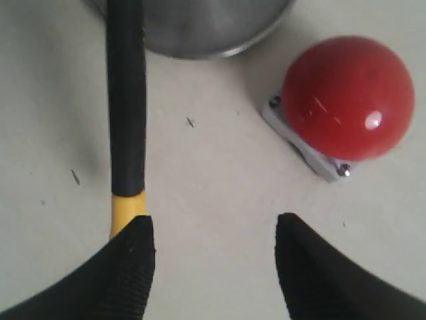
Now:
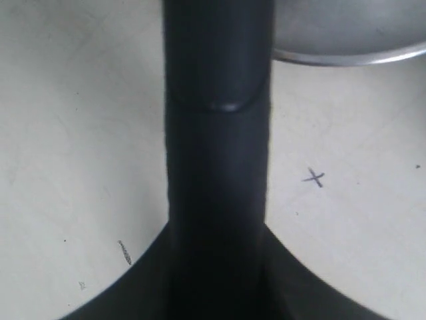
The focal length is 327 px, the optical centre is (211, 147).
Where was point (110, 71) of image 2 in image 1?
[71, 68]
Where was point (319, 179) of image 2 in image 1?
[192, 123]
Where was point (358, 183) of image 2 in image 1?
[211, 123]
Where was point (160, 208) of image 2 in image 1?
[101, 145]
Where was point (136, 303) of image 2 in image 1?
on the gripper
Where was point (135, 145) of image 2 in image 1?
[86, 109]
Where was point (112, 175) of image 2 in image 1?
[70, 128]
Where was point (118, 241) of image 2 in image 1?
[72, 168]
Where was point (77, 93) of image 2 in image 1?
[49, 80]
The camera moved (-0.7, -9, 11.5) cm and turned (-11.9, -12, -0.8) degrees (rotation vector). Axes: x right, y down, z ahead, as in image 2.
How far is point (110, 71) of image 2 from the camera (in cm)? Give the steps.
In image 1: (71, 68)
Lens distortion: small
With the camera's turn undone = (71, 68) rotated by (11.9, 12, 0.8) degrees = (141, -2)
Shift in y = -2 - 71 = -73 px
Pixels from centre = -2 - 147 = -149 px
Depth = (focal length * move down - pixels from centre * move ahead) / shift = (327 * (-9) - (-149) * 11.5) / (-73) = (-2943 - (-1713.5)) / (-73) = -1229.5 / (-73) = 16.8 cm
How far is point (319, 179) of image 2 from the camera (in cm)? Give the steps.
In image 1: (192, 123)
Lens distortion: small
With the camera's turn undone = (192, 123) rotated by (11.9, 12, 0.8) degrees = (263, 52)
Shift in y = 52 - 179 = -127 px
Pixels from centre = 52 - 147 = -95 px
Depth = (focal length * move down - pixels from centre * move ahead) / shift = (327 * (-9) - (-95) * 11.5) / (-127) = (-2943 - (-1092.5)) / (-127) = -1850.5 / (-127) = 14.6 cm
